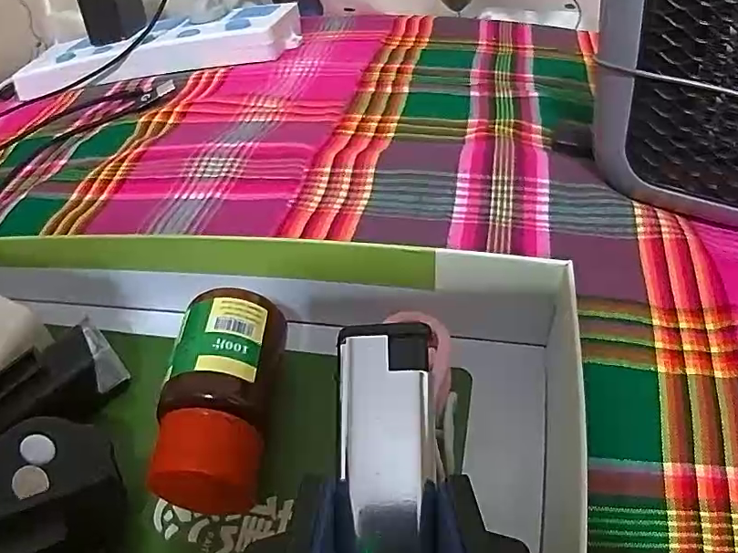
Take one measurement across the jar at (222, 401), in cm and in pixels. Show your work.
Physical size ~ 2.8 cm
Endpoints: (161, 391), (269, 410)
Size in pixels = sqrt((269 - 161)**2 + (410 - 391)**2) = 110 px
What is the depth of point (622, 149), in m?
0.20
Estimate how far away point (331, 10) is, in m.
0.41
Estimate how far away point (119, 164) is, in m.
0.27
